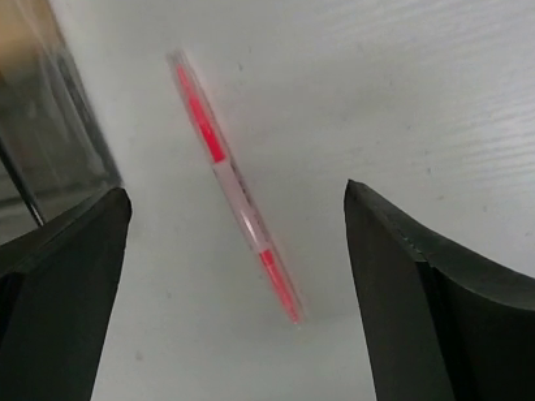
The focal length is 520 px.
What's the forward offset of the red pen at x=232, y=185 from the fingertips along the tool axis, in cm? 5.3 cm.
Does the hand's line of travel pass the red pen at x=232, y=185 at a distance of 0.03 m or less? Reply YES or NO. NO.
